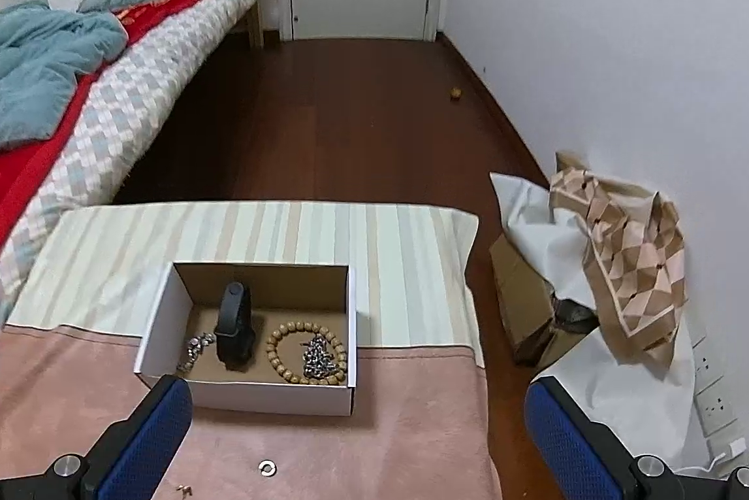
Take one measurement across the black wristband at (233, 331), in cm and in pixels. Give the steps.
Real size ~ 7.9 cm
Opposite edges: (228, 283), (238, 369)
Size in pixels = sqrt((238 - 228)**2 + (369 - 283)**2) = 87 px
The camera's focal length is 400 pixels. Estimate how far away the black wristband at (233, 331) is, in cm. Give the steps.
Depth = focal length * real size / size in pixels = 400 * 7.9 / 87 = 36.3 cm
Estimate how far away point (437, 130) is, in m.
1.422
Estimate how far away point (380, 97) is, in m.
1.581
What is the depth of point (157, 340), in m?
0.312
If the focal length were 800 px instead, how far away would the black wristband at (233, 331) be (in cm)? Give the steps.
Depth = focal length * real size / size in pixels = 800 * 7.9 / 87 = 72.6 cm
